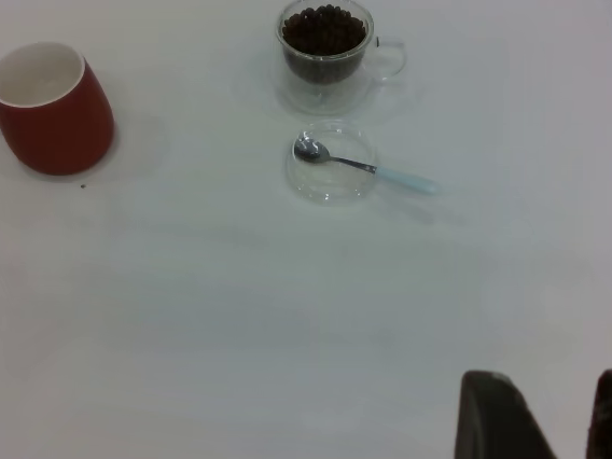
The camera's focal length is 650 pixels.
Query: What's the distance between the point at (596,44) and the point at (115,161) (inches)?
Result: 19.4 in
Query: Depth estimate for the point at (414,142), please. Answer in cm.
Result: 61.0 cm
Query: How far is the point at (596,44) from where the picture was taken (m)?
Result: 0.682 m
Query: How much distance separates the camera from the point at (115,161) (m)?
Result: 0.594 m
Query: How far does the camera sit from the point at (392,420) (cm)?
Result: 46.7 cm
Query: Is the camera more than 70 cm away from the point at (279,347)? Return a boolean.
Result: false
